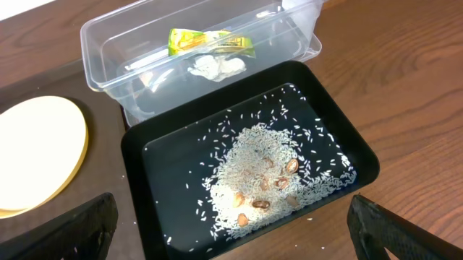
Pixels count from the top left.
(1) How far is the black tray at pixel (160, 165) in front of your fingers, counting only the gripper's forward direction?
(A) 0.112 metres
(B) 0.198 metres
Solution: B
(2) how far left-right is the black tray relative to the hand
(A) right by 0.095 metres
(B) left by 0.095 metres
Solution: B
